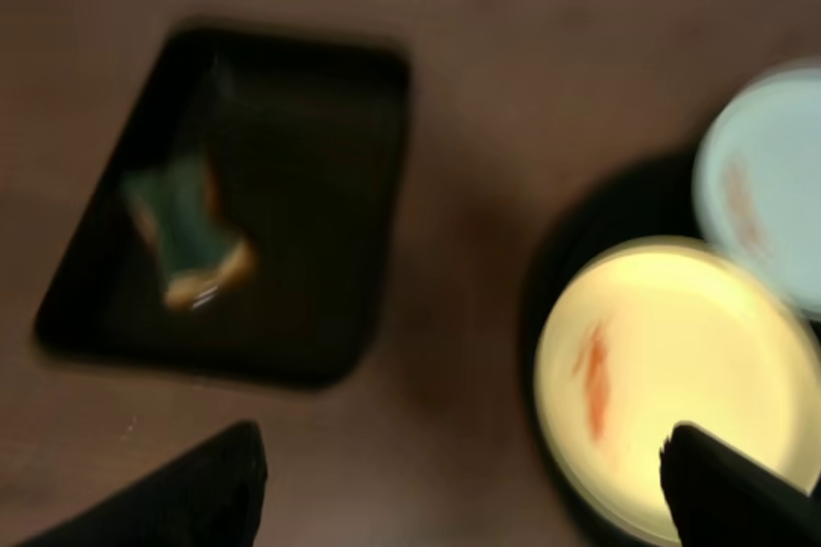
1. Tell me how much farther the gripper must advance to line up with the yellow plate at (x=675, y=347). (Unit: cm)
20.9 cm
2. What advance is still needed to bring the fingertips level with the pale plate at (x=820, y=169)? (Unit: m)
0.298 m
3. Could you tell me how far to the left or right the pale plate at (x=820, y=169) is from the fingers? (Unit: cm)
right by 26.9 cm
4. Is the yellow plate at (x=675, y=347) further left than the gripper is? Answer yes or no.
no
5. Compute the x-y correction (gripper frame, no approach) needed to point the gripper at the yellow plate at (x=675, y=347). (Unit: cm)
right by 14.4 cm, then down by 12.0 cm
